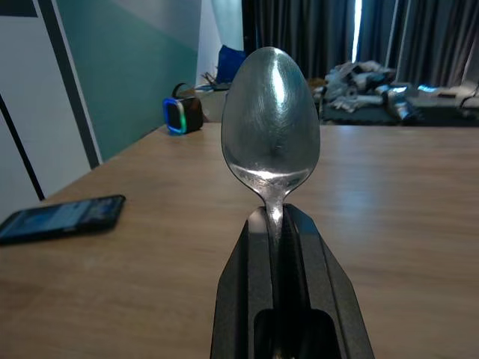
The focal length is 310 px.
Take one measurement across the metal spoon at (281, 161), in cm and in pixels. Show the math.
Actual size ≈ 3.9 cm
Edges: (226, 161), (316, 161)
Size in pixels = 316 - 226 = 90 px
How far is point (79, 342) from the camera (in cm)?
22.7
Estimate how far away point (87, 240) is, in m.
0.348
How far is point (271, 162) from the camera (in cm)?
12.2
